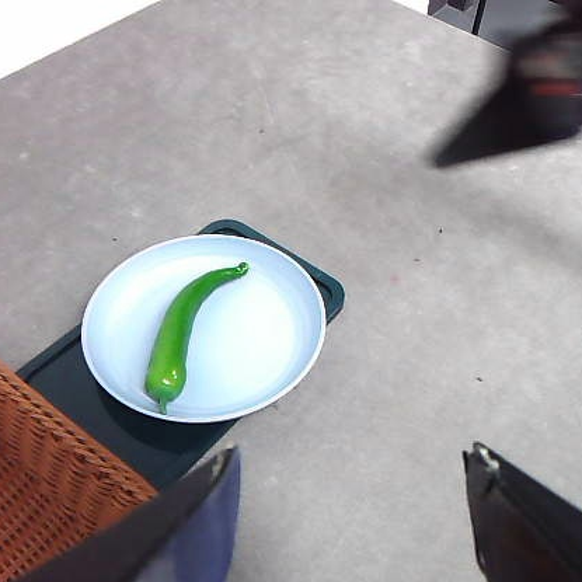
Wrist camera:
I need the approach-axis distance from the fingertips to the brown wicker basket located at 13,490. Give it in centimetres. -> approx. 27.2 centimetres
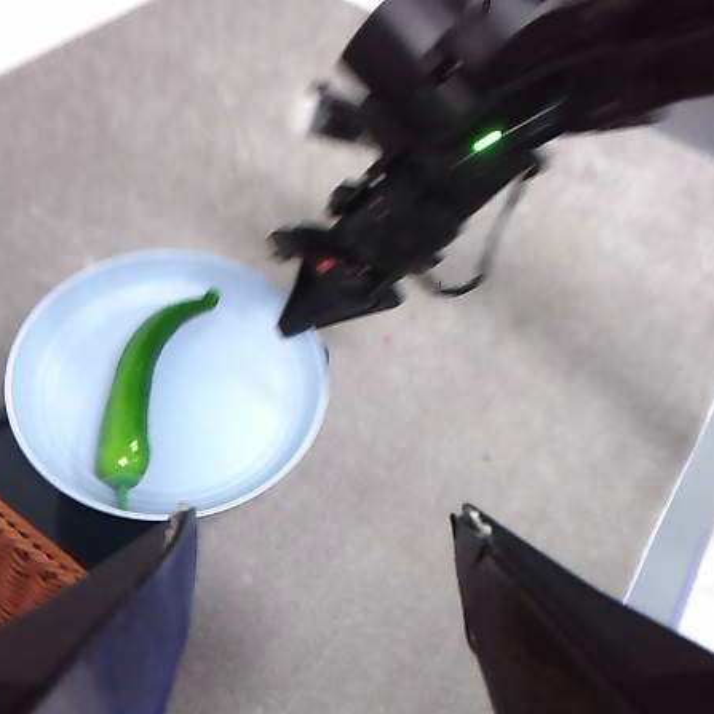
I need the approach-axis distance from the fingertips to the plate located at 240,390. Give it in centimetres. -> approx. 40.2 centimetres
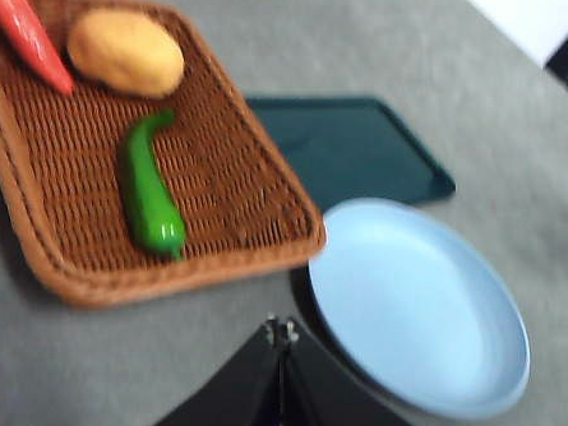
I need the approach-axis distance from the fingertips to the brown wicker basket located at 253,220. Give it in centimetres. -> approx. 28.8 centimetres
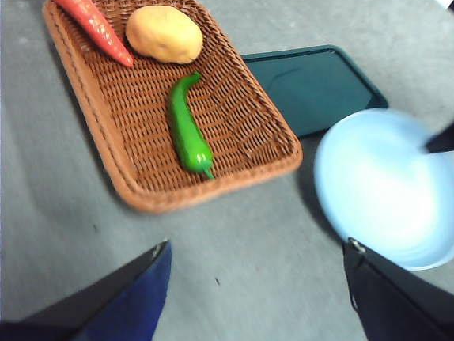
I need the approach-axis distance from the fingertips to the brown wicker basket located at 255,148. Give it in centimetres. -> approx. 28.7 centimetres
